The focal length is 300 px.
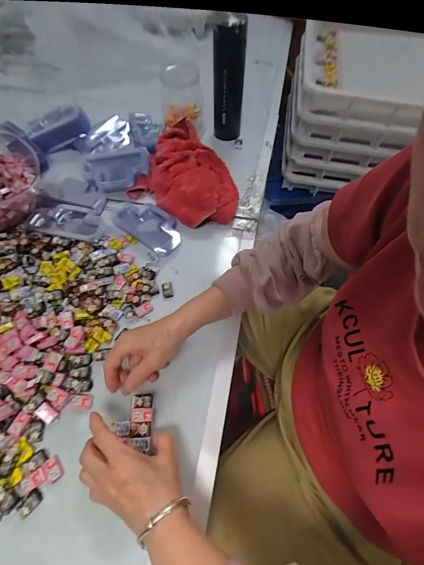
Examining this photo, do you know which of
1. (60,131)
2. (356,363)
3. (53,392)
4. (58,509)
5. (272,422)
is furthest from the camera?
(60,131)

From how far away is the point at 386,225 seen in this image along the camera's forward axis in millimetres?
247

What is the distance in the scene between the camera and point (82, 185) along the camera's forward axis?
1.982ft

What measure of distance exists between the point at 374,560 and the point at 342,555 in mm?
43

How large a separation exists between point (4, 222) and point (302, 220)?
0.492 meters

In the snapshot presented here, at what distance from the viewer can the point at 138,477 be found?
0.985 feet

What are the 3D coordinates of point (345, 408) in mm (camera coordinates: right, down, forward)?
(129, 121, 288)

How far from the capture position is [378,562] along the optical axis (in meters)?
0.353

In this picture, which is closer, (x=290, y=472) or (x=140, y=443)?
(x=140, y=443)

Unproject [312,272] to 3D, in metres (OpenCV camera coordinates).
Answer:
(0.126, -0.012, 0.373)

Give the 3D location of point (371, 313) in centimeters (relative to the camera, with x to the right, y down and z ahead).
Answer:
(15.0, 2.9, 28.0)

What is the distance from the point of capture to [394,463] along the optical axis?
0.230m

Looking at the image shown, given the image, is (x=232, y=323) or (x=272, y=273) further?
(x=232, y=323)

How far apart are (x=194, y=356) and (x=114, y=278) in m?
0.188

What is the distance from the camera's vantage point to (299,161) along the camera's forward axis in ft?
2.719

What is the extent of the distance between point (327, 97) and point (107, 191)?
1.759ft

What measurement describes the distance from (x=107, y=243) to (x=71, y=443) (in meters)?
0.312

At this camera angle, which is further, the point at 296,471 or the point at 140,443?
the point at 296,471

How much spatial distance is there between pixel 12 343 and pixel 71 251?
0.174 m

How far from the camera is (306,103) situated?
696 mm

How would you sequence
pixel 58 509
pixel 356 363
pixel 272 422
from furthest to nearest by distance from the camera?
pixel 272 422, pixel 58 509, pixel 356 363

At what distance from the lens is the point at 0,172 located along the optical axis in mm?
573

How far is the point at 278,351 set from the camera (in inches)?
21.35
